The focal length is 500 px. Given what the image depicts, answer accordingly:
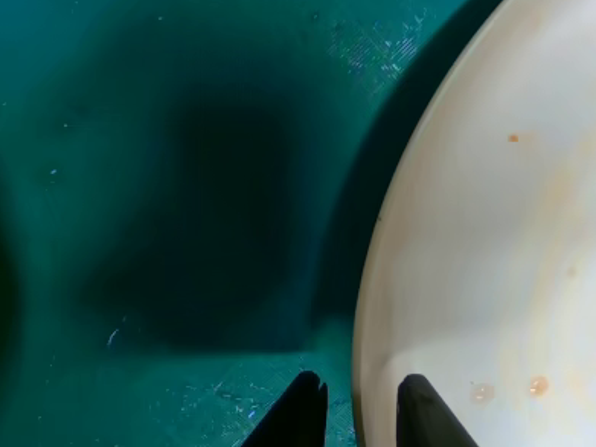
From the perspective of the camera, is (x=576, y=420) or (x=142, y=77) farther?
(x=576, y=420)

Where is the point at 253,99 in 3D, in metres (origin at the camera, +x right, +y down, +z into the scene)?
(-0.008, -0.024, 0.098)

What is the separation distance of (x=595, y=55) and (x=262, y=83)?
2.72 inches

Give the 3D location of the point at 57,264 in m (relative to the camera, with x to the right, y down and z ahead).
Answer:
(-0.047, 0.008, 0.103)

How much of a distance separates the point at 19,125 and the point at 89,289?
3.3cm

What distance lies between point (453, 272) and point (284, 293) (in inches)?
1.46

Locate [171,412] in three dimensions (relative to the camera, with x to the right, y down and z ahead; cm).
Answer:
(-2.7, 4.1, 11.2)

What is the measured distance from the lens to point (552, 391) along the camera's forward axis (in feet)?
0.380

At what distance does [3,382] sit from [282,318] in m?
0.058

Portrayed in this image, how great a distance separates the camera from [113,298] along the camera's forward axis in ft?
0.346

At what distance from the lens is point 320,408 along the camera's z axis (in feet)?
0.289

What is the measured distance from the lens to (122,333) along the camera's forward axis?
10.7cm

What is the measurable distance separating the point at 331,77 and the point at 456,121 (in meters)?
0.027

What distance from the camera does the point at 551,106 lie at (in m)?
0.098

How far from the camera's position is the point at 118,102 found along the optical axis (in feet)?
0.318

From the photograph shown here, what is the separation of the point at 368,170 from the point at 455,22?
3.4cm

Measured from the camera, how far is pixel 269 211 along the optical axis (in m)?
0.103

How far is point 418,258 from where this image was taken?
10.4 cm

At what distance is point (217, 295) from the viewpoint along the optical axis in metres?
0.107

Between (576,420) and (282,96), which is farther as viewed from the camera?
(576,420)
